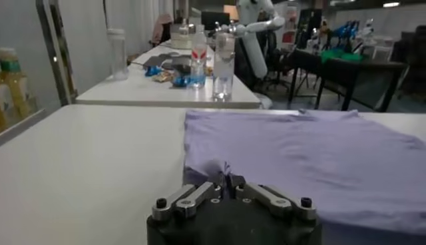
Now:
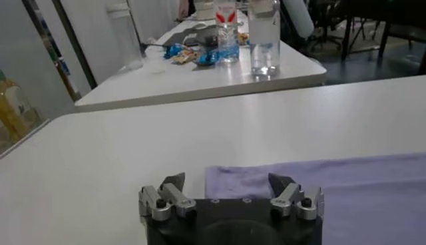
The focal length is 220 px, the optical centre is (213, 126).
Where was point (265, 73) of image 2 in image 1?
[221, 97]
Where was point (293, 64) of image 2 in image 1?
[240, 94]
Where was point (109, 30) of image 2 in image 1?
[85, 40]
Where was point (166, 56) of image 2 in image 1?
[147, 74]
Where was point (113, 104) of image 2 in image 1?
[108, 102]
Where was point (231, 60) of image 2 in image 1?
[198, 85]
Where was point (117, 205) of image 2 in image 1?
[129, 152]
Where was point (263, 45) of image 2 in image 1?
[221, 78]
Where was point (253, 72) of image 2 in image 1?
[214, 95]
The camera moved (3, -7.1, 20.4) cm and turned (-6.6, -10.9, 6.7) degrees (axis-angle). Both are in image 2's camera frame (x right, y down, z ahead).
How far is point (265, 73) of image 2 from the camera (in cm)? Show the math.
Match in image 1: (221, 97)
Lens distortion: small
With the camera's turn undone = (221, 97) rotated by (6.6, 10.9, -6.7) degrees = (259, 66)
Shift in y = 66 - 73 = -7 px, too small to triangulate
Depth: about 51.3 cm
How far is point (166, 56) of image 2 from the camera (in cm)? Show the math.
Match in image 1: (147, 74)
Lens distortion: small
With the camera's turn undone = (147, 74) rotated by (6.6, 10.9, -6.7) degrees = (182, 55)
Shift in x = 182 - 166 = 16 px
Pixels from centre = 182 - 213 = -31 px
Depth = (focal length * move right - pixels from centre * move ahead) / shift = (220 * 3 - (-31) * 20.4) / 16 = (660 - (-632.4)) / 16 = 1292.4 / 16 = 80.8 cm
